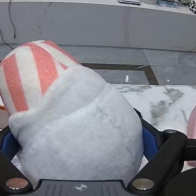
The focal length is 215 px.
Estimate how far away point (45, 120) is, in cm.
9.9
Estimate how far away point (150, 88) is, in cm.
52.7
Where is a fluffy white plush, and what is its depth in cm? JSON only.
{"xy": [76, 124], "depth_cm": 9.8}
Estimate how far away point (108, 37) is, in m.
1.41
